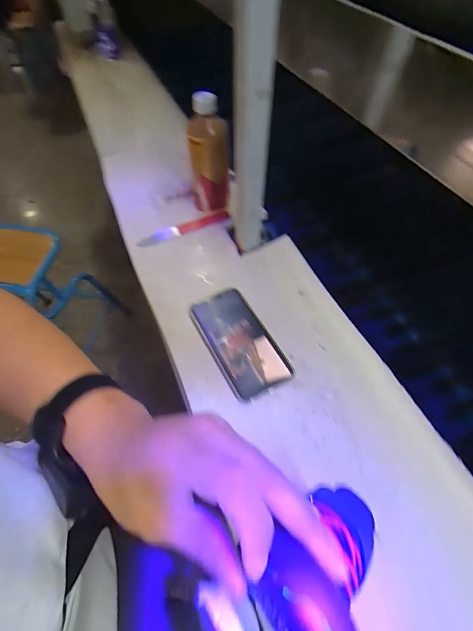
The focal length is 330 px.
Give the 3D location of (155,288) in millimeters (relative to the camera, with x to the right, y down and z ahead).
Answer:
(-130, -44, 511)

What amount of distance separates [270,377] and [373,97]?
387mm

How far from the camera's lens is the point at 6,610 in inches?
9.47

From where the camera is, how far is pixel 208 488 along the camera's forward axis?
163 millimetres

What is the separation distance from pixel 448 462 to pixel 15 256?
1002 mm

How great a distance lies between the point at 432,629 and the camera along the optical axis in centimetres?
29.7

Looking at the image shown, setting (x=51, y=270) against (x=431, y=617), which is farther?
(x=51, y=270)

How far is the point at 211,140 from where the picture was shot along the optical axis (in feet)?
1.664

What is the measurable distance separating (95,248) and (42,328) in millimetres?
1341

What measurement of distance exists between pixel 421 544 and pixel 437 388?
0.768 feet

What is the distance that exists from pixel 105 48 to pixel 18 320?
0.997 metres

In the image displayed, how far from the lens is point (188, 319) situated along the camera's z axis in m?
0.480

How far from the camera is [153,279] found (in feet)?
1.724

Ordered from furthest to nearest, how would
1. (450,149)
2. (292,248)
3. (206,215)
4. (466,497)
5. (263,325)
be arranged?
(450,149) → (206,215) → (292,248) → (263,325) → (466,497)

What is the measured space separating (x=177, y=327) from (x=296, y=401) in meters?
0.194

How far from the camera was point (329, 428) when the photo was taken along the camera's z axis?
39.9 centimetres

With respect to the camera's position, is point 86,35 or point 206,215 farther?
point 86,35

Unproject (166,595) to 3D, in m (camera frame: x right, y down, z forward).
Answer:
(-0.093, 0.357, 0.434)

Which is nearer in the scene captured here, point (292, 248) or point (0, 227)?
point (292, 248)

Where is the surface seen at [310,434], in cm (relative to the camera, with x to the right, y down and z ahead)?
(8.4, 13.6, 39.4)

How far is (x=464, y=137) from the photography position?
0.674 metres

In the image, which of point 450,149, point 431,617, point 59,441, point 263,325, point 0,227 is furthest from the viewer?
point 0,227

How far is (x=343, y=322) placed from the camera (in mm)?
482
